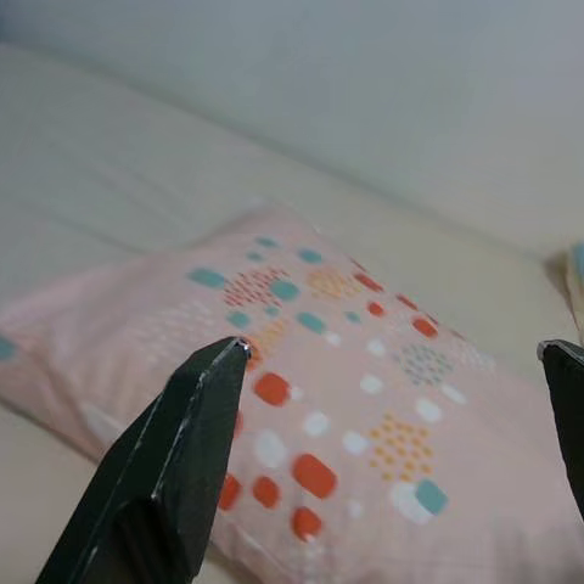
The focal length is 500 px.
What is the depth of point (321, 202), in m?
0.90
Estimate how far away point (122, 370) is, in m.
0.41
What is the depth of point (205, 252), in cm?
51.0
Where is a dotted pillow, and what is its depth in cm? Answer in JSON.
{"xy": [337, 403], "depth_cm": 41.8}
